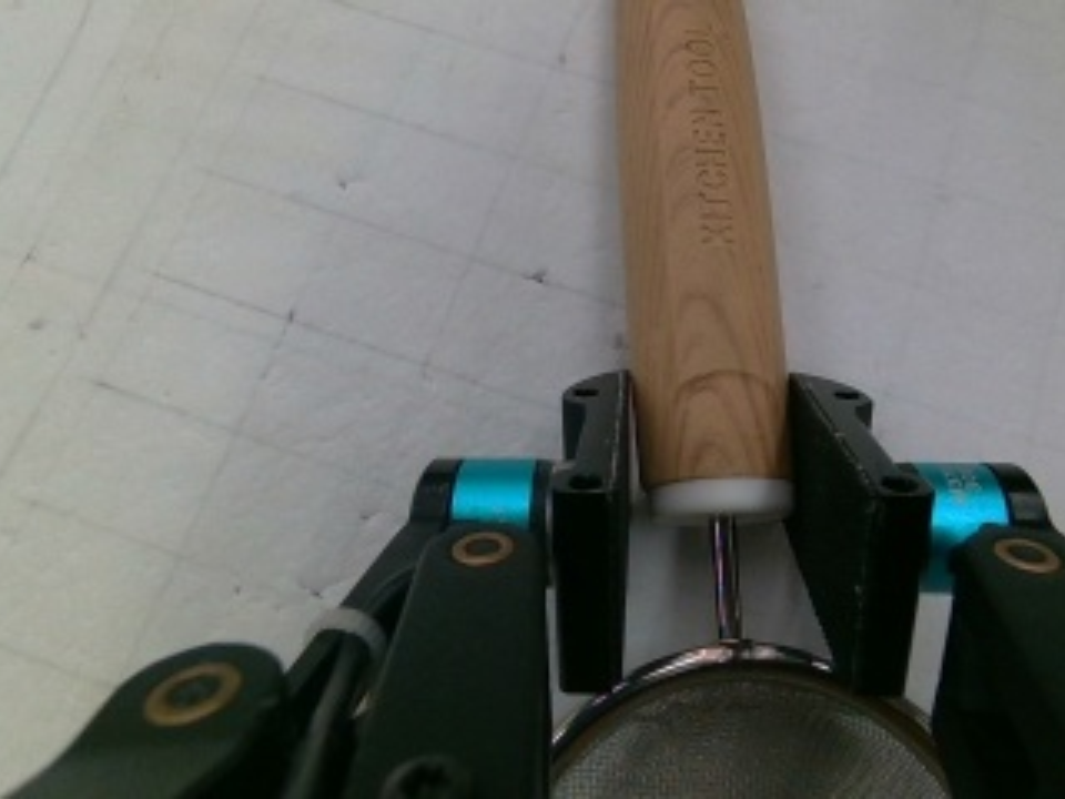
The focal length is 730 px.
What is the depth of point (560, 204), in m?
0.122
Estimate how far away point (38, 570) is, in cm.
10.6
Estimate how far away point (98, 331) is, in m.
0.114
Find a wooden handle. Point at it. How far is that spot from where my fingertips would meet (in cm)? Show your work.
Where the fingertips would meet: at (701, 447), depth ≈ 11.4 cm
Wooden handle: at (700, 251), depth ≈ 9.2 cm
Forward = object depth - fingertip depth = 9.2 - 11.4 = -2.2 cm
Right of the fingertips ≈ -0.2 cm
Down from the fingertips ≈ -2.6 cm
Distance = √(forward² + right² + down²) = √((-2.2)² + (-0.2)² + (-2.6)²) = 3.4 cm
